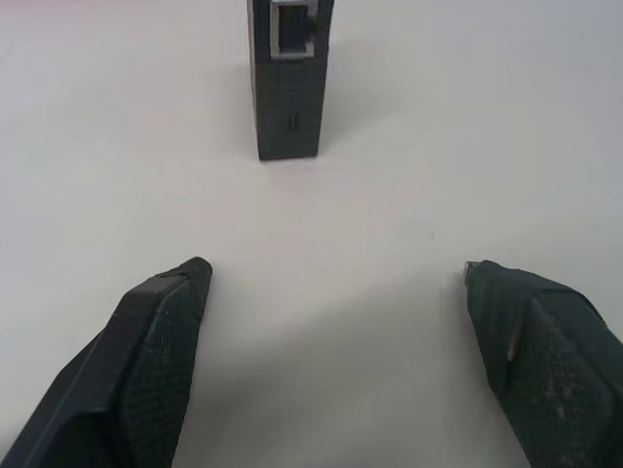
the spot at (534, 457) distance to camera: 6.9 centimeters
the spot at (445, 280) camera distance: 10.4 centimeters
the spot at (316, 57) ↔ the spot at (534, 457) distance: 9.2 centimeters
the spot at (316, 57) vs the spot at (301, 163) farther: the spot at (301, 163)
camera depth of the spot at (366, 128): 13.3 centimeters
